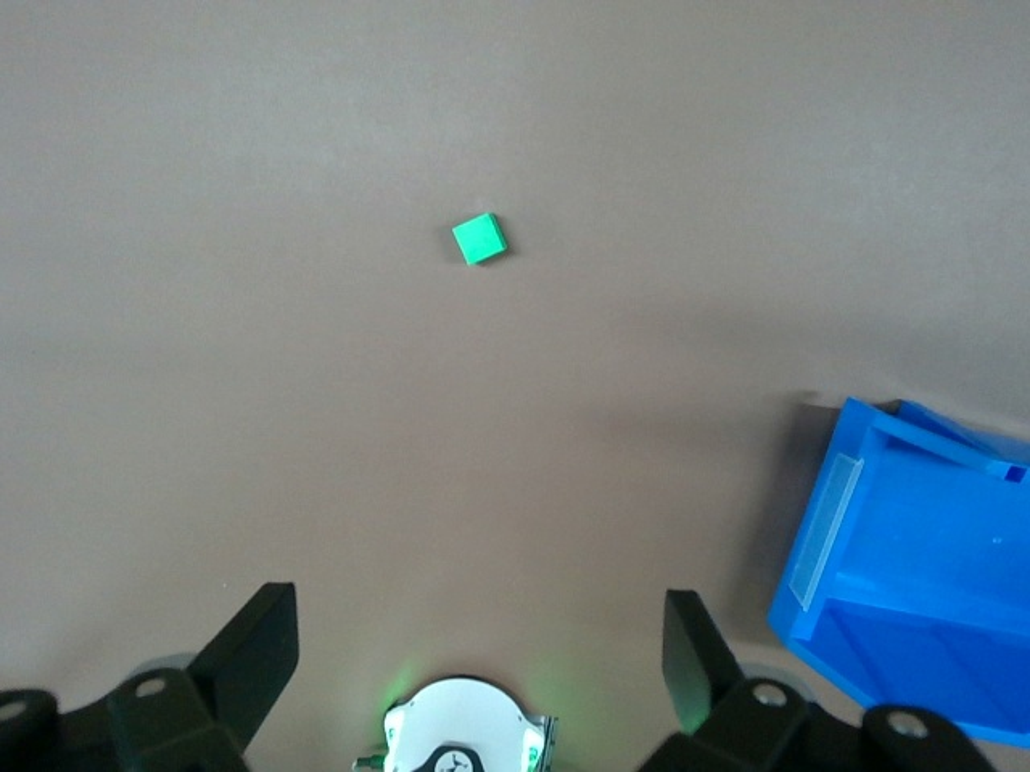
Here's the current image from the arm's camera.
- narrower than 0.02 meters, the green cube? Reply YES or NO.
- NO.
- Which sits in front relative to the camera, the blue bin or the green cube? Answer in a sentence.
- Of the blue bin and the green cube, the camera is closer to the green cube.
